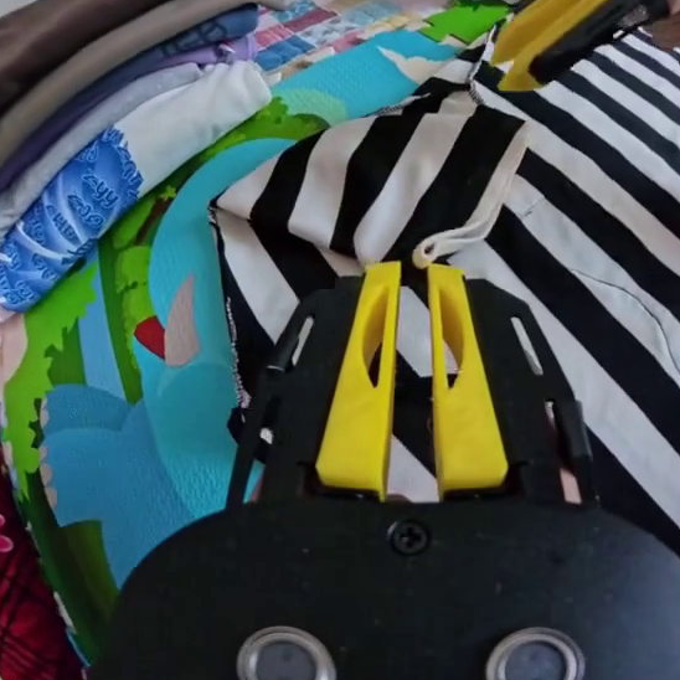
closer to camera: the surface at (462, 396) or the surface at (444, 286)? Answer: The surface at (462, 396).
In terms of distance to the camera, which is greater: the surface at (523, 197) or the surface at (195, 263)? Answer: The surface at (195, 263).
Taking depth into account, what's the distance between the surface at (195, 263) and the surface at (179, 519)? Answer: 8.7 inches.
